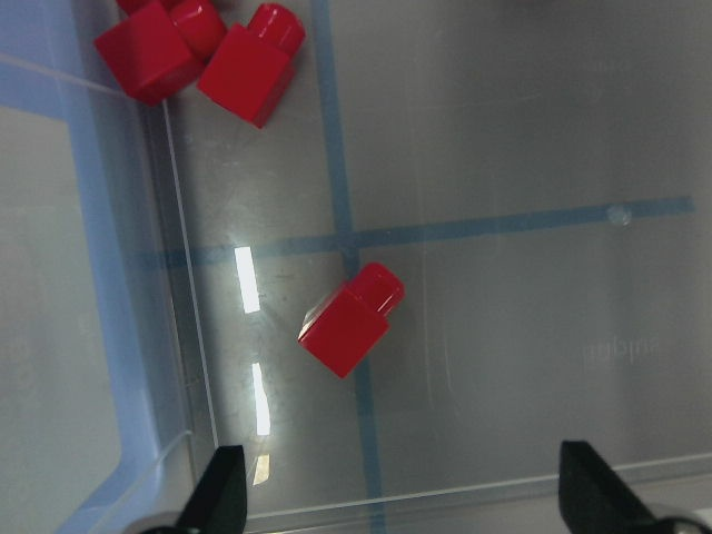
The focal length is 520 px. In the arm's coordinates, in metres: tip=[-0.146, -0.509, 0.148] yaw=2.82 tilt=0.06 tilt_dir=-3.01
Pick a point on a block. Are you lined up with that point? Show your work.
Block: at (350, 323)
Going straight down, the gripper lands at: (370, 347)
Gap right in the image ≈ -0.012 m
Gap up in the image ≈ 0.022 m
Image right, in the arm's axes = (cos(yaw), sin(yaw)) = (cos(2.82), sin(2.82)) = (-0.949, 0.316)
Image up, in the arm's axes = (-sin(yaw), cos(yaw)) = (-0.316, -0.949)
Move = gap right × image right + gap up × image up = -0.012 × (-0.949, 0.316) + 0.022 × (-0.316, -0.949) = (0.004, -0.025) m
New position = tip + move = (-0.146, -0.509) + (0.004, -0.025) = (-0.142, -0.534) m
Length of the move = √(0.004² + (-0.025)²) = 0.025 m
Lined up (within 0.02 m)? 0.025 ≥ 0.02, so no
